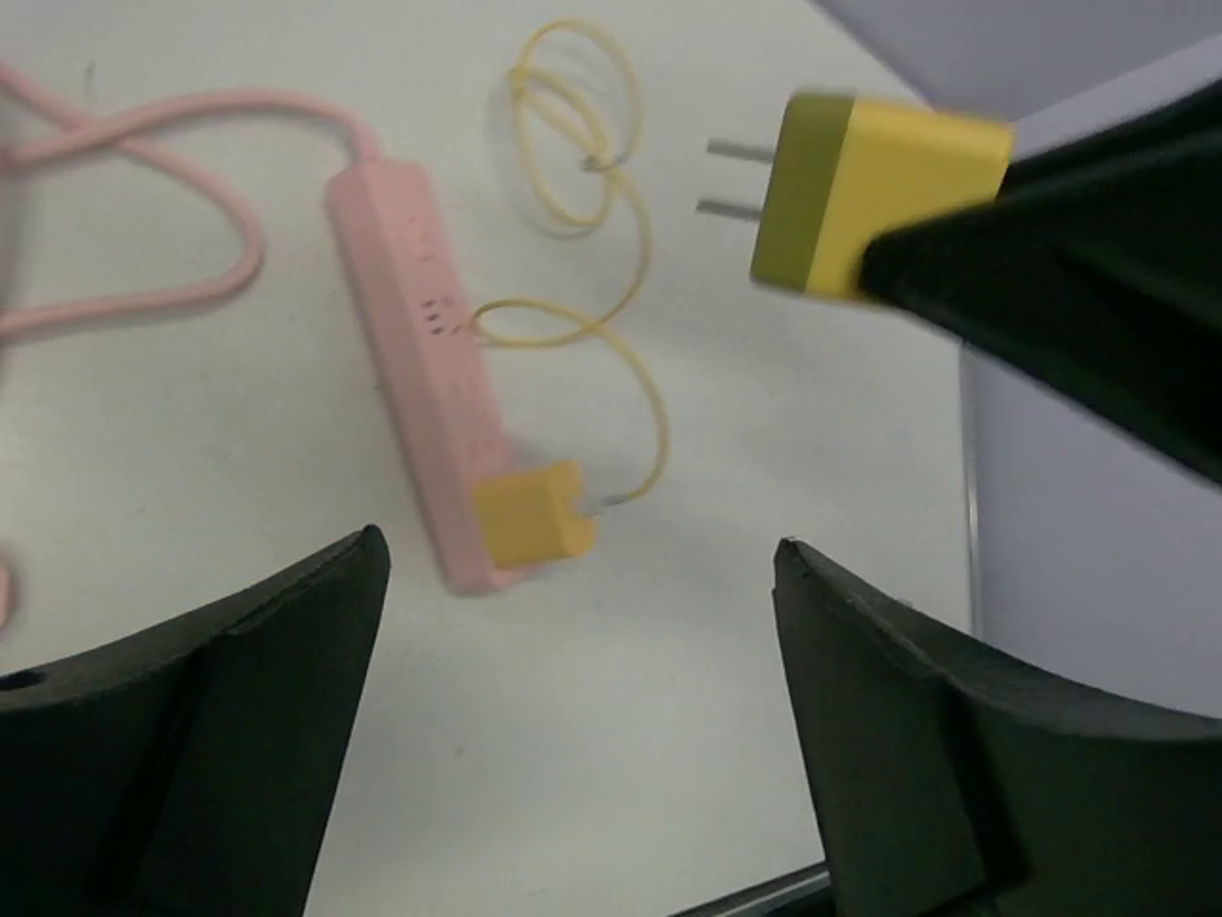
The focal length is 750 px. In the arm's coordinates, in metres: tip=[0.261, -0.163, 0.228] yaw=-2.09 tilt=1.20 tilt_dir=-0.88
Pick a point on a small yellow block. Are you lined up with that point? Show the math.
Small yellow block: pixel (527, 511)
Where the gripper would land, going straight down: (251, 571)
Offset right in the image ≈ 0.089 m
Offset up in the image ≈ 0.028 m
Image right, in the arm's axes = (cos(yaw), sin(yaw)) = (cos(-2.09), sin(-2.09)) = (-0.496, -0.868)
Image up, in the arm's axes = (-sin(yaw), cos(yaw)) = (0.868, -0.496)
Move = offset right × image right + offset up × image up = 0.089 × (-0.496, -0.868) + 0.028 × (0.868, -0.496) = (-0.020, -0.091) m
Target = tip + move = (0.261, -0.163) + (-0.020, -0.091) = (0.241, -0.254) m
Distance to move = √((-0.020)² + (-0.091)²) = 0.093 m
Lined up (within 0.02 m)? 0.093 ≥ 0.02, so no
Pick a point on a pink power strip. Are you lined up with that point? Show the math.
Pink power strip: pixel (379, 201)
Where the gripper would land, going straight down: (251, 571)
Offset right in the image ≈ 0.027 m
Offset up in the image ≈ 0.162 m
Image right, in the arm's axes = (cos(yaw), sin(yaw)) = (cos(-2.09), sin(-2.09)) = (-0.496, -0.868)
Image up, in the arm's axes = (-sin(yaw), cos(yaw)) = (0.868, -0.496)
Move = offset right × image right + offset up × image up = 0.027 × (-0.496, -0.868) + 0.162 × (0.868, -0.496) = (0.127, -0.104) m
Target = tip + move = (0.261, -0.163) + (0.127, -0.104) = (0.388, -0.267) m
Distance to move = √(0.127² + (-0.104)²) = 0.164 m
Lined up (within 0.02 m)? 0.164 ≥ 0.02, so no
